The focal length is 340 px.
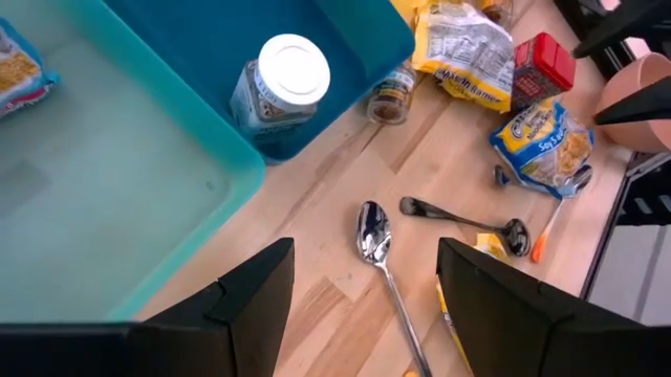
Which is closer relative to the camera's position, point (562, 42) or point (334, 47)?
point (334, 47)

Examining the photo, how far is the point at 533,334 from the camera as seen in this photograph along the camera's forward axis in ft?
0.206

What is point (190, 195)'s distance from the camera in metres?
0.269

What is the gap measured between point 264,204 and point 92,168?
12.8cm

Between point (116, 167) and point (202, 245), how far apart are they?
0.085 metres

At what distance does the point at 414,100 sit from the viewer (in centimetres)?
38.2

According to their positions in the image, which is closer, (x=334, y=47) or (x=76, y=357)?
(x=76, y=357)

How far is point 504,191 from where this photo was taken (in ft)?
1.392

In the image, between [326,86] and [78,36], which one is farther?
[78,36]

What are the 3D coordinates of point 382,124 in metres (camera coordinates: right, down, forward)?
(0.046, -0.071, 0.354)

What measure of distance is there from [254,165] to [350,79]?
15.8 cm

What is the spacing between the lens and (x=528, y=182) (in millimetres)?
423

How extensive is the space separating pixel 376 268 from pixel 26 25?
0.334 metres

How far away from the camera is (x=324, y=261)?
310 mm

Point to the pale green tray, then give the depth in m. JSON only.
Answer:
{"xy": [105, 209], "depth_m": 0.244}

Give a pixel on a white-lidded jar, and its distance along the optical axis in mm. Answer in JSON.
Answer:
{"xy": [280, 89], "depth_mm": 197}

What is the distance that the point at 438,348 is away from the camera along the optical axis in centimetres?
35.0

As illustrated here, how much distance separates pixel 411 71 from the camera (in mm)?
340

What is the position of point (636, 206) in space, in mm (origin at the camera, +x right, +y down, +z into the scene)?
(620, 31, 697)
